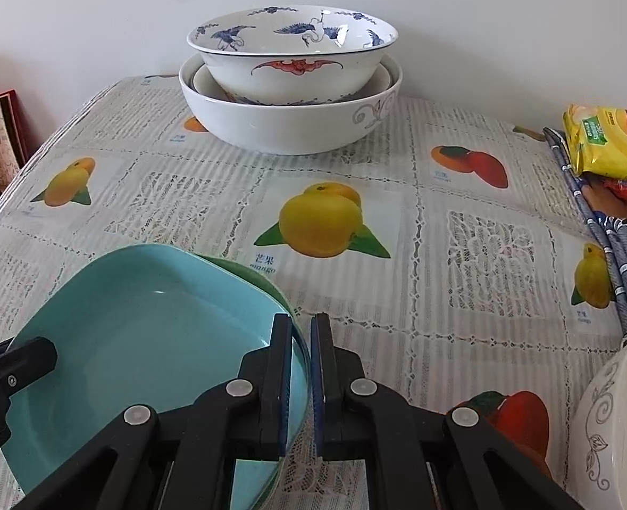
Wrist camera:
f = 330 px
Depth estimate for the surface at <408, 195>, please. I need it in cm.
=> 24.2
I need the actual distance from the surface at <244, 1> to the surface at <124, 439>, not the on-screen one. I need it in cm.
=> 41.9
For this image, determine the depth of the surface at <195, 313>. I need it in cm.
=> 15.4
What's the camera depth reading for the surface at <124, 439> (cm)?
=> 5.4
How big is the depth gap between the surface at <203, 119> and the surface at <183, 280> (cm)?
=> 7.2
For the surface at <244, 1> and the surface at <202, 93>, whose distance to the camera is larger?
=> surface at <244, 1>
